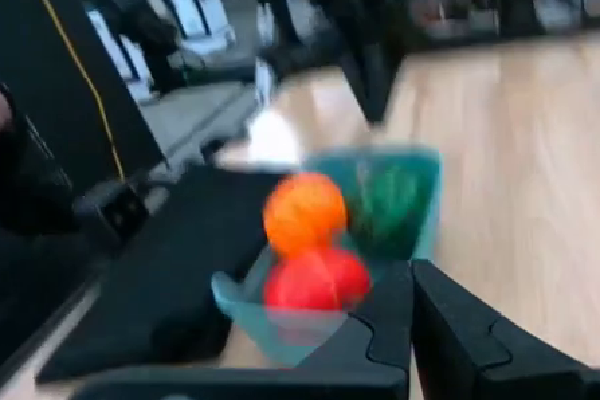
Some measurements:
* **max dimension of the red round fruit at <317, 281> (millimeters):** 52
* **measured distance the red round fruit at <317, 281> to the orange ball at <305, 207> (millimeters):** 51
